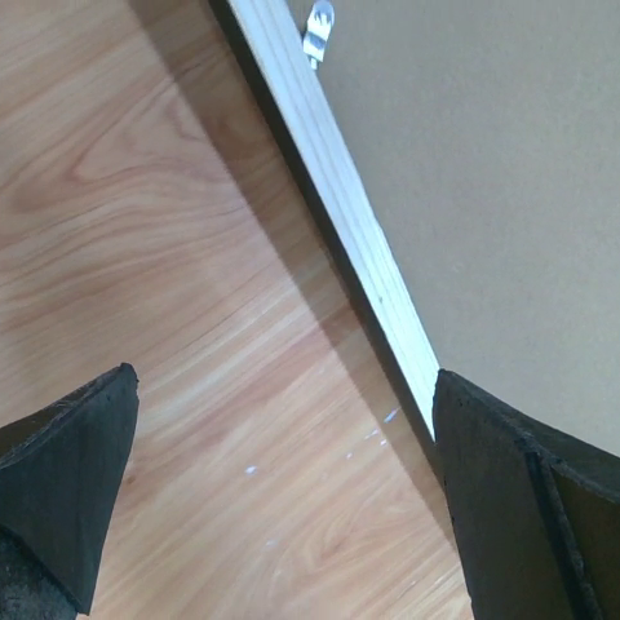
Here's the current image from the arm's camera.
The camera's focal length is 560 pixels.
Are the gripper and the small metal clip at pixel <317, 25> aligned to within 50 millimetres? Yes
how far forward along the approach axis is the small metal clip at pixel <317, 25> relative to the finger tips
No need to be exact. Spell it out. One hundred twenty-eight millimetres
